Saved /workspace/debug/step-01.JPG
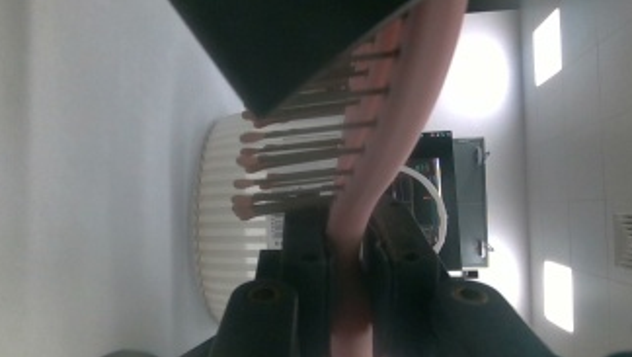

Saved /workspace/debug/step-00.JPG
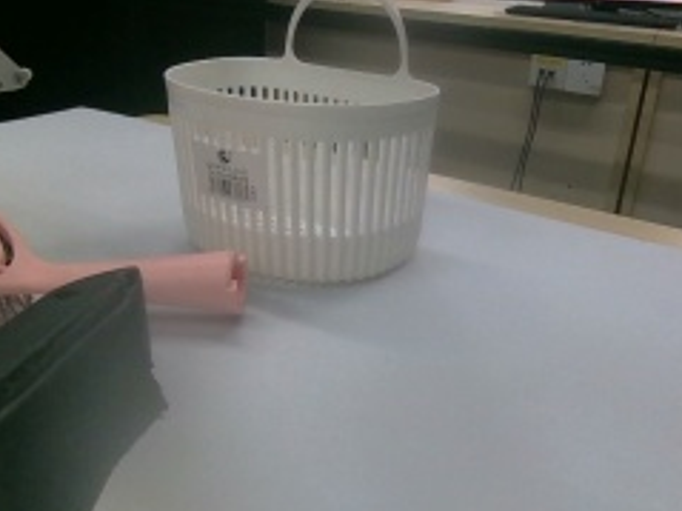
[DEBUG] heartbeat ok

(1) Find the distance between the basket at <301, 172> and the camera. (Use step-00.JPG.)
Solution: about 0.31 m
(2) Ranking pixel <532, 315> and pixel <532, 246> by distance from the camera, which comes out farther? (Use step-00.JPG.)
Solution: pixel <532, 246>
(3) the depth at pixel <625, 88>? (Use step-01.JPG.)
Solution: about 2.72 m
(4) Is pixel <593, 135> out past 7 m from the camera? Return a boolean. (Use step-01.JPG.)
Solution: false
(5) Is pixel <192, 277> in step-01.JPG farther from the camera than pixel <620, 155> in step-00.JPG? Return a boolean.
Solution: false
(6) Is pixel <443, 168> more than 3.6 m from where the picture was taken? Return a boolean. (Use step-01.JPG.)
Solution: false
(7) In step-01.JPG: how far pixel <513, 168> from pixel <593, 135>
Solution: about 1.04 m
